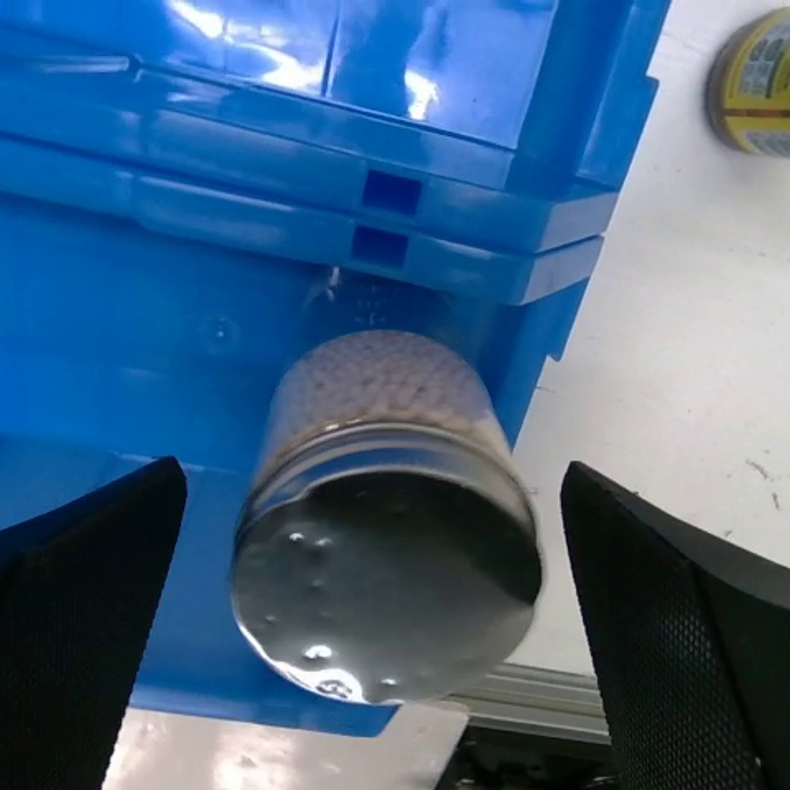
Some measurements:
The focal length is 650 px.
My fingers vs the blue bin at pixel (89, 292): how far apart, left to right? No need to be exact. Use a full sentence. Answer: Relative to the jaws, the side-to-side position of the blue bin at pixel (89, 292) is 0.11 m left.
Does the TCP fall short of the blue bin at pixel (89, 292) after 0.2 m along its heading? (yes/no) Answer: No.
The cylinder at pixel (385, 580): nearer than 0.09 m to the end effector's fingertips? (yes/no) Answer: Yes.
